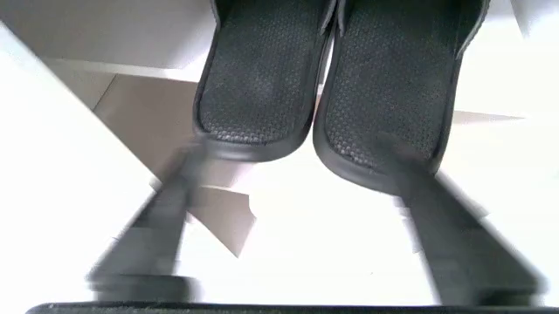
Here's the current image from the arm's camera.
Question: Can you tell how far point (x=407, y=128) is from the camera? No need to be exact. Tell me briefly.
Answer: That's 7 in.

